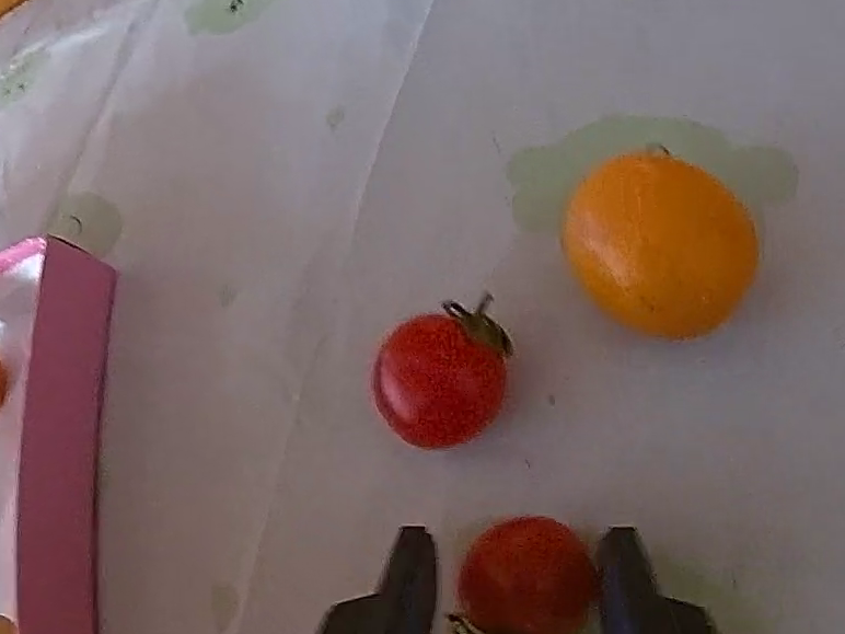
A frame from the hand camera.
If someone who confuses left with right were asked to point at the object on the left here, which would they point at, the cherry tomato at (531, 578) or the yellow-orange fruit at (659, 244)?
The yellow-orange fruit
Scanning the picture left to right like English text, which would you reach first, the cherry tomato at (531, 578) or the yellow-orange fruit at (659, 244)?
The cherry tomato
